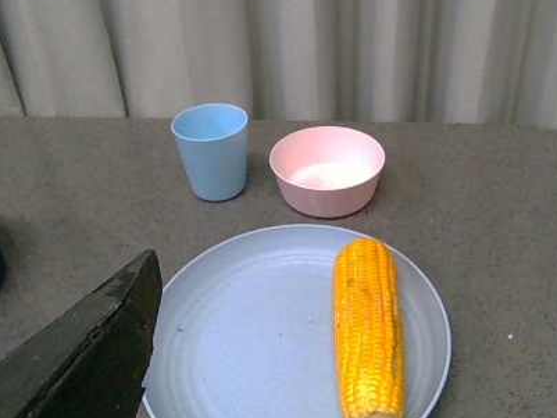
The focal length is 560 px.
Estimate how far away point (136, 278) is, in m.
0.09
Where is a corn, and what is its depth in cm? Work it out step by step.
Position in the image: (368, 338)
Opposite edges: (334, 341), (401, 336)
Span in pixels = sqrt((401 - 334)^2 + (341 - 336)^2) = 67 px
Real span ≈ 4.5 cm
Depth = focal length * real span / span in pixels = 560 * 4.5 / 67 = 37.6 cm
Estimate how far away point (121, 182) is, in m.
0.62
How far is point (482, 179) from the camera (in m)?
0.61
